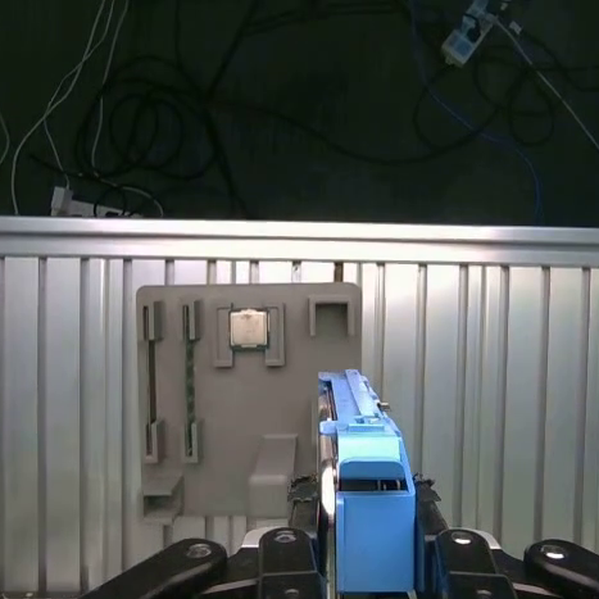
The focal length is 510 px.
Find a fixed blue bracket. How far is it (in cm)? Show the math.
Pixel: (375, 538)
Edges: (336, 486), (411, 477)
Apparent size = √((411 − 336)² + (486 − 477)²) = 76 px
Real size ≈ 2.0 cm
Distance = focal length × real size / apparent size = 510 × 2.0 / 76 = 13.4 cm
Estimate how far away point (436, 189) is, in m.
1.30
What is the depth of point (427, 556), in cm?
11.8
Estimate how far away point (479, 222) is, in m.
1.31
